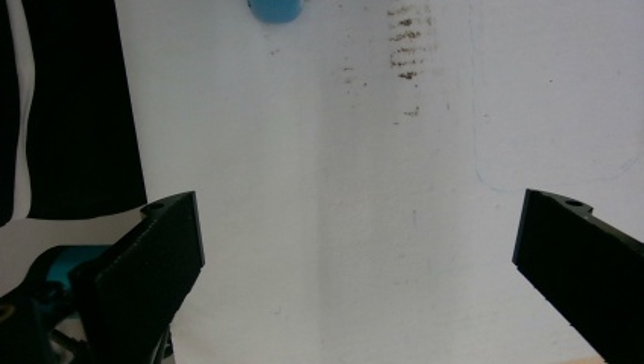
* **the surface at (350, 249) z-depth:** 308 mm
* **the surface at (366, 72) depth:** 289 mm
* **estimated depth of the surface at (258, 314):** 306 mm
